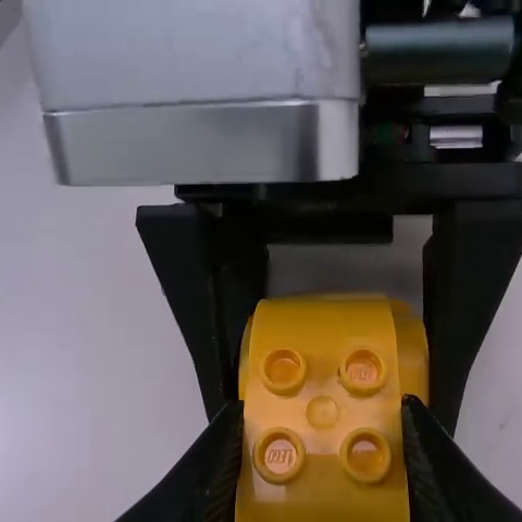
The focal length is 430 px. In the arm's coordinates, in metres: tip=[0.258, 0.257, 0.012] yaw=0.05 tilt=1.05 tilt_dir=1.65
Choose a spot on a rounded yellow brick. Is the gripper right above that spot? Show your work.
Rounded yellow brick: pixel (323, 411)
Where the gripper would land: (321, 422)
Gap right in the picture ≈ 0.001 m
Gap up in the picture ≈ 0.000 m
Picture right, in the arm's axes = (cos(yaw), sin(yaw)) = (cos(0.05), sin(0.05)) = (0.999, 0.050)
Picture up, in the arm's axes = (-sin(yaw), cos(yaw)) = (-0.050, 0.999)
Move = gap right × picture right + gap up × picture up = 0.001 × (0.999, 0.050) + 0.000 × (-0.050, 0.999) = (0.001, 0.000) m
New position = tip + move = (0.258, 0.257) + (0.001, 0.000) = (0.259, 0.257) m
Length of the move = √(0.001² + 0.000²) = 0.001 m
Lined up (within 0.02 m)? 0.001 < 0.02, so yes
